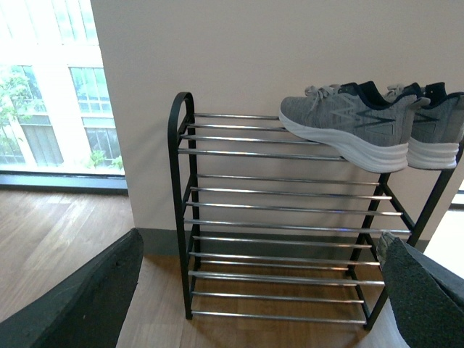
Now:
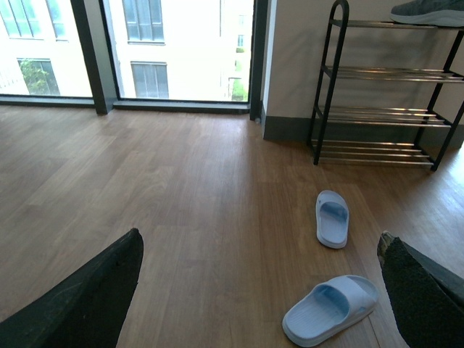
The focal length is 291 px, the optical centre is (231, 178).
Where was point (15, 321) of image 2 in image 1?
on the gripper
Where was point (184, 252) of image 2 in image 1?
hidden
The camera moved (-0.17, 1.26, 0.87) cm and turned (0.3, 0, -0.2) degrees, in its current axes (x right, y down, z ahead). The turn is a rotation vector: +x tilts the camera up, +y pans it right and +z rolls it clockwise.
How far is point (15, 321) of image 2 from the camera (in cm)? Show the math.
Match in image 1: it moves with the camera, so can't triangulate
Depth ≈ 6.0 cm
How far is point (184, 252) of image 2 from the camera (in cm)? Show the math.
Match in image 1: hidden, so can't triangulate
Depth ≈ 74.7 cm
